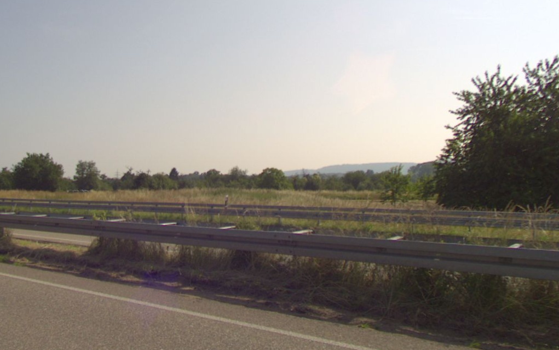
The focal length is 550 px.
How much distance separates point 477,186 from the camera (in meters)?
39.4

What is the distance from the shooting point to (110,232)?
9316 millimetres

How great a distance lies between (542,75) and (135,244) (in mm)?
37775

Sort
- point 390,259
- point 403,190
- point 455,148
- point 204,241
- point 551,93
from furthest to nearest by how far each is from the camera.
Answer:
point 403,190 → point 455,148 → point 551,93 → point 204,241 → point 390,259

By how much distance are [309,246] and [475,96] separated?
3773 cm

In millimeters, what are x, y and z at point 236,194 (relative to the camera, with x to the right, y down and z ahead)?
(-4502, 1931, 55459)

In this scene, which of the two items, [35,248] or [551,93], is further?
[551,93]

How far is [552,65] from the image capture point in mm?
40277

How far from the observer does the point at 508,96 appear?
40.6 m

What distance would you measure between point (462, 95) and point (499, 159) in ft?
24.2

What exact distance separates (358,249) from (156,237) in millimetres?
3417

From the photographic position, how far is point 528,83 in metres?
40.9

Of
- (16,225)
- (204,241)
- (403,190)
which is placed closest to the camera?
(204,241)

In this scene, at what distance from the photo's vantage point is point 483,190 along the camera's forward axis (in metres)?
38.5

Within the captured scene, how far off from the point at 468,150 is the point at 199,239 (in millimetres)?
37774

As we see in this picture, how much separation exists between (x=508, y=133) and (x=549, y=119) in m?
3.90

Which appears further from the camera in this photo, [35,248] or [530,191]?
[530,191]

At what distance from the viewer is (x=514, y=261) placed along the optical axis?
19.6 feet

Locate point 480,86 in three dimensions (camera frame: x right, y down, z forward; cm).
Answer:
(1460, -632, 4326)

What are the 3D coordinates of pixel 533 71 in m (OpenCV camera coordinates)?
(17.38, -7.07, 41.40)

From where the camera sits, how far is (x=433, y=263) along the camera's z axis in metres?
6.42

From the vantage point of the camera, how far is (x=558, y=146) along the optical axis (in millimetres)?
37176

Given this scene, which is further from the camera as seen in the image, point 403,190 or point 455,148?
point 403,190
